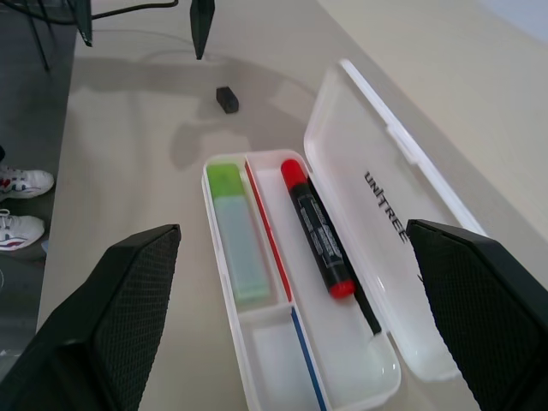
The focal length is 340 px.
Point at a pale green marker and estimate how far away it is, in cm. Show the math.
Position in the image: (238, 235)
Opposite edges: (221, 235), (252, 228)
Size in pixels = sqrt((252 - 221)^2 + (235 - 228)^2) = 32 px
Real size: about 2.4 cm
Distance = focal length * real size / size in pixels = 340 * 2.4 / 32 = 25.5 cm
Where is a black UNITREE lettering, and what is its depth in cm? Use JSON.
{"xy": [379, 192], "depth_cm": 21.4}
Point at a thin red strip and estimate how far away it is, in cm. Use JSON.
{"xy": [248, 169], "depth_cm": 28.2}
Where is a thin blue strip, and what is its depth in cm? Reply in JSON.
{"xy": [294, 314], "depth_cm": 21.3}
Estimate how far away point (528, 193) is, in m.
0.333
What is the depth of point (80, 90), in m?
0.349
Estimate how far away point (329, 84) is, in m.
0.249
